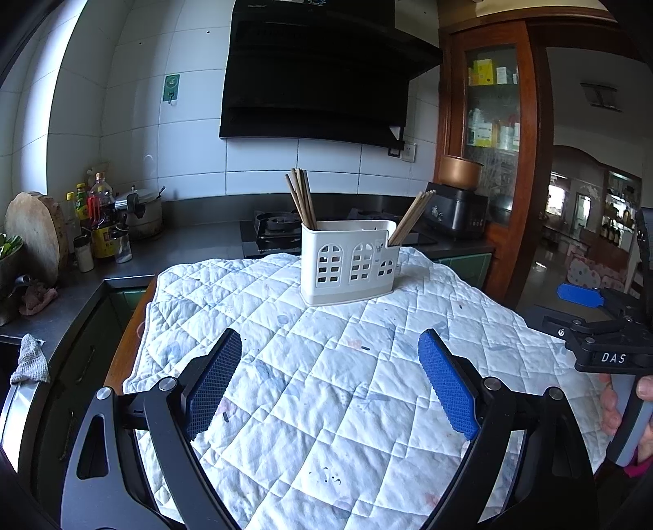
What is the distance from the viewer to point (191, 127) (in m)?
0.868

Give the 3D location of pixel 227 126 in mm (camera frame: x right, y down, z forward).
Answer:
(-429, -573, 880)

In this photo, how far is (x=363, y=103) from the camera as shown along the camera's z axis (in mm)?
1013

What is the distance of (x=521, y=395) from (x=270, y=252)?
74.0cm

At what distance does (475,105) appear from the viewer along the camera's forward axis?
41.77 inches

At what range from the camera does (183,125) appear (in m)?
0.850

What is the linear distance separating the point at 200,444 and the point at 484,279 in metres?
1.374

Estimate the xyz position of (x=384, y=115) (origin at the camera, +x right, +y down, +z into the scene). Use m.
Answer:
(0.273, -0.736, 1.075)

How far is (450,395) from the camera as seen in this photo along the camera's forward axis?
7.5cm

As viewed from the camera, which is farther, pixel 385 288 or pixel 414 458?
pixel 385 288

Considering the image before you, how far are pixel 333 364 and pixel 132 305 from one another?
2.067ft

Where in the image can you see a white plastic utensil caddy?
(348, 265)

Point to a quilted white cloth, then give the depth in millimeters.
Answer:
(326, 367), 322 millimeters

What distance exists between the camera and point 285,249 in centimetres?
78.3

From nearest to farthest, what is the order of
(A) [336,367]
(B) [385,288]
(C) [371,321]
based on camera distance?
(A) [336,367] < (C) [371,321] < (B) [385,288]

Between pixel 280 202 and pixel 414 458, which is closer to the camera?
pixel 414 458

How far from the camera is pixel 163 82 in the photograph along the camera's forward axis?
2.342 ft

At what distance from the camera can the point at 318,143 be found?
1.110 meters

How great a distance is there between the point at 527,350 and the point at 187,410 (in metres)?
0.508
